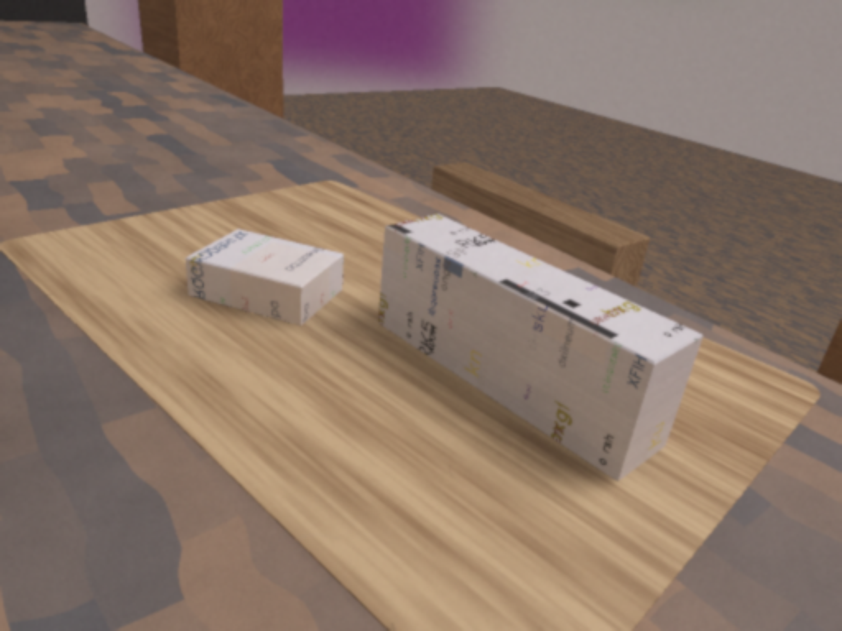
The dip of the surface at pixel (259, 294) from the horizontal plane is 90°.
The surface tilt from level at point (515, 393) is 90°.
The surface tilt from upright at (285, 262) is 90°.
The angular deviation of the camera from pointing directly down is 62°.
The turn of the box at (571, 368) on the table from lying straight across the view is 48°.
